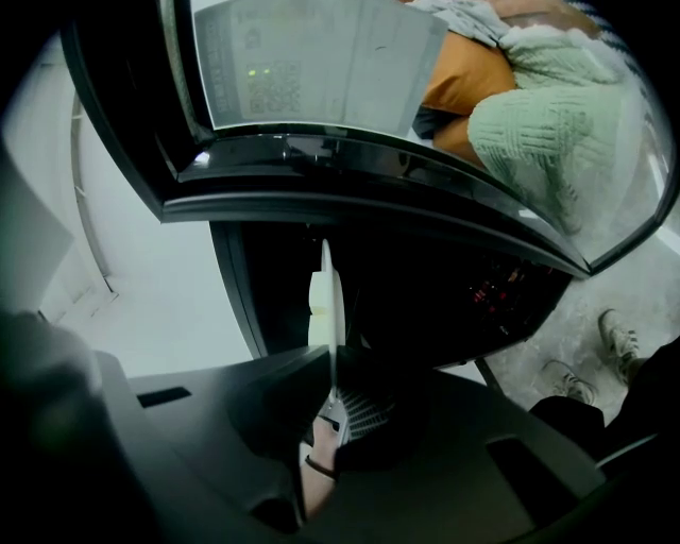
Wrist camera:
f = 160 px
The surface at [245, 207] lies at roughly 3 inches from the camera.
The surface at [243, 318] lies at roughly 7 inches from the camera.
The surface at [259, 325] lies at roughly 8 inches from the camera.
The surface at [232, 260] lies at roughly 6 inches from the camera.
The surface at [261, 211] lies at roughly 3 inches from the camera.
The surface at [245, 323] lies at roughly 8 inches from the camera.
